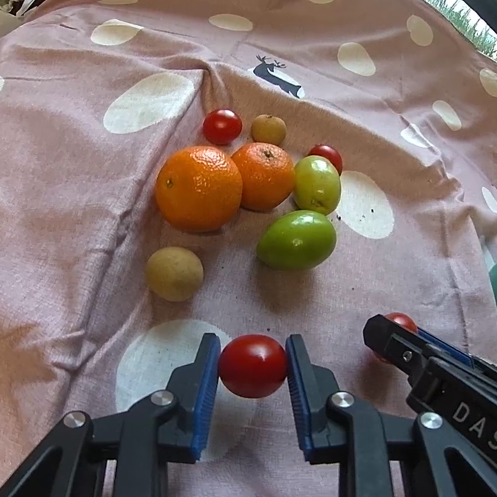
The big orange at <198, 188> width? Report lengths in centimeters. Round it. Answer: 4
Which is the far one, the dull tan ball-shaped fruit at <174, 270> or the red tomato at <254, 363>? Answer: dull tan ball-shaped fruit
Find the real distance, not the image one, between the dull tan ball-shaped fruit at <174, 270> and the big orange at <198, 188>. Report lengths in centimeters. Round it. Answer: 4
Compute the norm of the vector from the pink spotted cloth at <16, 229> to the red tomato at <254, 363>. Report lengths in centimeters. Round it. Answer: 14
